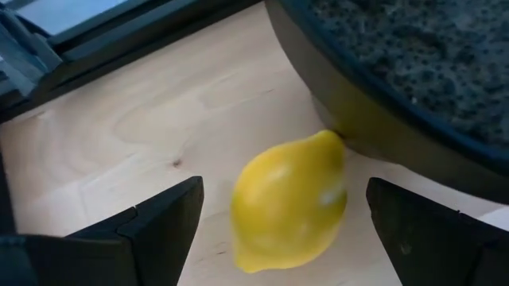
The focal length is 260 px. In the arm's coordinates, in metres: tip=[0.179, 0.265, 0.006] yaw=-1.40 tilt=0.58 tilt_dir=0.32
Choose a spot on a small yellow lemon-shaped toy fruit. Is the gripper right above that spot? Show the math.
Small yellow lemon-shaped toy fruit: at (289, 202)
Where the gripper would land: (280, 190)
Error right in the image ≈ 0.003 m
Error up in the image ≈ -0.006 m
Image right, in the arm's axes = (cos(yaw), sin(yaw)) = (cos(-1.40), sin(-1.40)) = (0.170, -0.985)
Image up, in the arm's axes = (-sin(yaw), cos(yaw)) = (0.985, 0.170)
Move = error right · image right + error up · image up = 0.003 · (0.170, -0.985) + (-0.006) · (0.985, 0.170) = (-0.005, -0.004) m
Target = tip + move = (0.179, 0.265) + (-0.005, -0.004) = (0.174, 0.261) m
Length of the move = √((-0.005)² + (-0.004)²) = 0.006 m
Lined up (within 0.02 m)? 0.006 < 0.02, so yes
